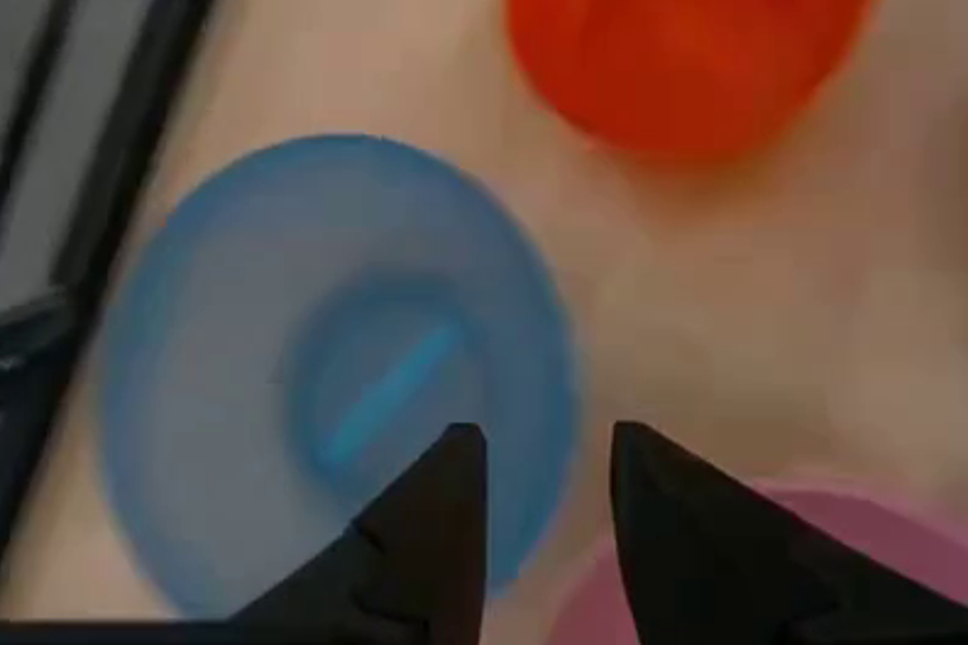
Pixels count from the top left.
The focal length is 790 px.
Input: Which side of the image, right or left, is farther from the light blue bowl at [331, 365]?
Output: right
Input: Seen through the front of a slide of this image, which side holds the light blue bowl at [331, 365], left or right?
Output: left
